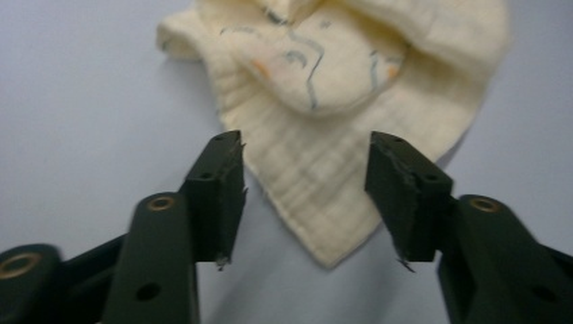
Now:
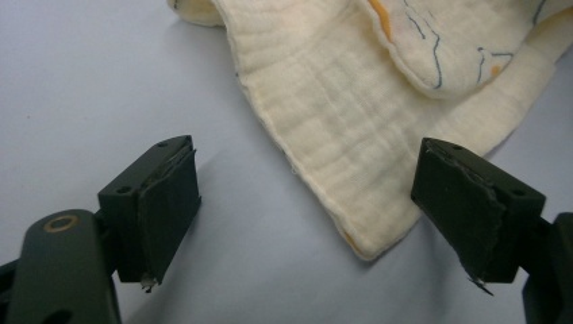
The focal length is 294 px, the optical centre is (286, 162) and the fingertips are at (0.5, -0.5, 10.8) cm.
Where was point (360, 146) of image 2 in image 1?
[316, 165]
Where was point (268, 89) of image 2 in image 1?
[241, 123]
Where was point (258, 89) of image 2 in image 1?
[234, 124]
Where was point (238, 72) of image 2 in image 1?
[219, 110]
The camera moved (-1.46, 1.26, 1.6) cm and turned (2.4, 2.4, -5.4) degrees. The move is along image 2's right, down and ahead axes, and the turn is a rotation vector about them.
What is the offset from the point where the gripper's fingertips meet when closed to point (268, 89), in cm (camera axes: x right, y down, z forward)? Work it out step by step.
Match in image 1: (241, 123)
Lens distortion: small
Corrected for the turn = (241, 123) rotated by (-2.4, -2.4, 5.4) degrees = (232, 131)
Disparity in y = 131 - 89 = 42 px
Pixels from centre = 131 - 162 = -31 px
Depth = (focal length · move down - pixels from centre · move ahead) / disparity = (294 · 1.26 - (-31) · 1.6) / 42 = (370.44 - (-49.6)) / 42 = 420.04 / 42 = 10.0 cm
Right of the camera = (x - centre x) · depth / focal length = (268 - 286) · 10.0 / 294 = -0.6 cm
Down from the camera = (y - centre y) · depth / focal length = (89 - 162) · 10.0 / 294 = -2.5 cm
Offset = (right, down, depth) - fingertips = (-0.6, -2.5, 10.0) - (0.5, -0.5, 10.8) = (-1.1, -2.0, -0.8) cm
Between the fingers? no
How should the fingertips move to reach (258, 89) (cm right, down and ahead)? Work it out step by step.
Match in image 1: (234, 124)
Lens distortion: small
Corrected for the turn = (234, 124) rotated by (-2.4, -2.4, 5.4) degrees = (225, 131)
Disparity in y = 131 - 89 = 42 px
Pixels from centre = 131 - 162 = -31 px
Depth = (focal length · move down - pixels from centre · move ahead) / disparity = (294 · 1.26 - (-31) · 1.6) / 42 = (370.44 - (-49.6)) / 42 = 420.04 / 42 = 10.0 cm
Right of the camera = (x - centre x) · depth / focal length = (258 - 286) · 10.0 / 294 = -1.0 cm
Down from the camera = (y - centre y) · depth / focal length = (89 - 162) · 10.0 / 294 = -2.5 cm
Offset = (right, down, depth) - fingertips = (-1.0, -2.5, 10.0) - (0.5, -0.5, 10.8) = (-1.5, -2.0, -0.8) cm
Between the fingers? no
